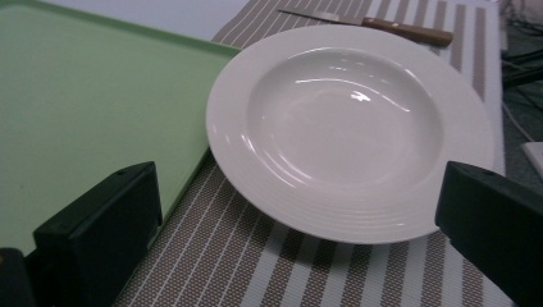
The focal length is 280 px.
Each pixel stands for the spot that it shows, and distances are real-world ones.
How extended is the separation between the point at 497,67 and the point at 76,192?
0.414 meters

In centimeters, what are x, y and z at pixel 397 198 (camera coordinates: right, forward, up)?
(8.3, 18.3, -3.0)

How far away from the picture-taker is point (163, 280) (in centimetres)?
17.9

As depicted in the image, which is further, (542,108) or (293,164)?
(542,108)

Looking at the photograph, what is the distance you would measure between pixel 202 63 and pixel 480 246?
0.286 m

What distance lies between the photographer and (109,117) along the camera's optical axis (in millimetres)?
259

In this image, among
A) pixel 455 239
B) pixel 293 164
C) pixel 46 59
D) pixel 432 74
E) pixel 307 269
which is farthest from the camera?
pixel 46 59

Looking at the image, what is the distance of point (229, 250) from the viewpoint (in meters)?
0.190

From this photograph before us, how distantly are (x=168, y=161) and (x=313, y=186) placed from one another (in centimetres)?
12.0

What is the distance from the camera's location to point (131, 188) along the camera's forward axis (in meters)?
0.073

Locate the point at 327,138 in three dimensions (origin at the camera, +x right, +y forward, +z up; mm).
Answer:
(47, 232, 12)

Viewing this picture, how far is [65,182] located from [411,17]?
1.330ft

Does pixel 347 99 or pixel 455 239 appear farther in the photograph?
pixel 347 99

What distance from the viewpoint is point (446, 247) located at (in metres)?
0.189

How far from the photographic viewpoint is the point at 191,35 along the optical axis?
0.328m

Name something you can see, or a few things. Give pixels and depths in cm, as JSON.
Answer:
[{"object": "plate", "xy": [348, 128], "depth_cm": 23.8}]

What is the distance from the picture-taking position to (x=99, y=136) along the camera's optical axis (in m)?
0.246

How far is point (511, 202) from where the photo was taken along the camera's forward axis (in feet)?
0.218
